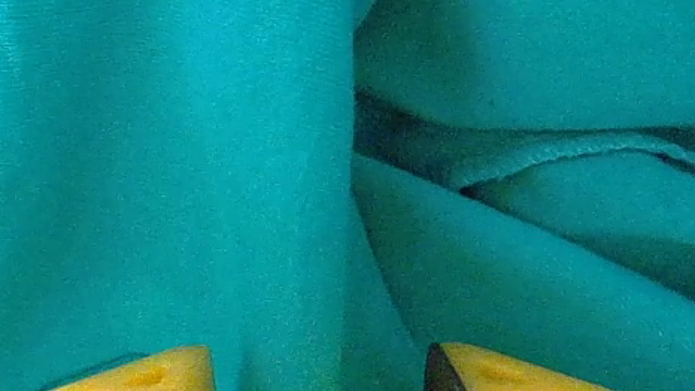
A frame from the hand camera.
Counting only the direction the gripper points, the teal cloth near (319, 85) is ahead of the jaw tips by 0.011 meters.
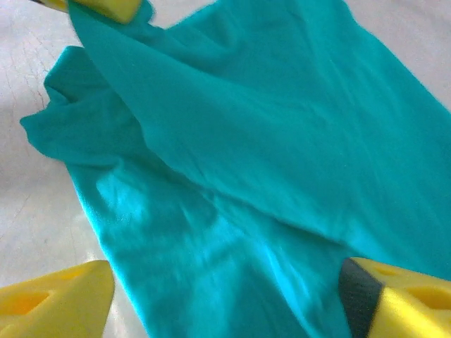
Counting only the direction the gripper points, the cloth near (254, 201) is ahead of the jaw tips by 0.058 meters.
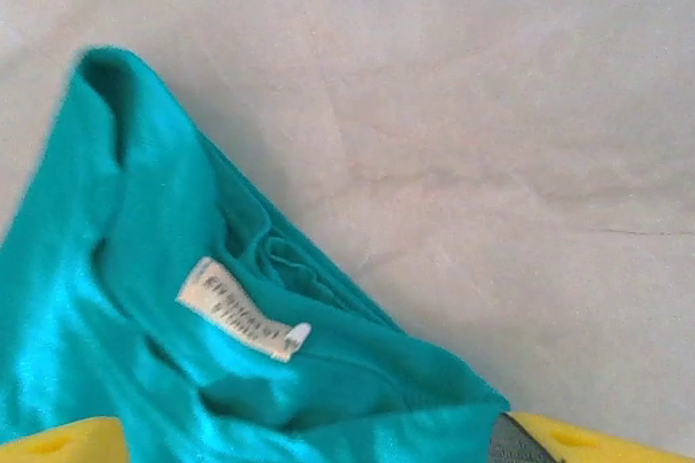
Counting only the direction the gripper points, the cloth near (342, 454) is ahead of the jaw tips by 0.048 meters.
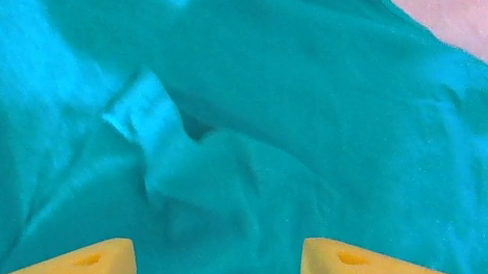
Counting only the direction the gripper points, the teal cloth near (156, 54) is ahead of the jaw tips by 0.115 meters.
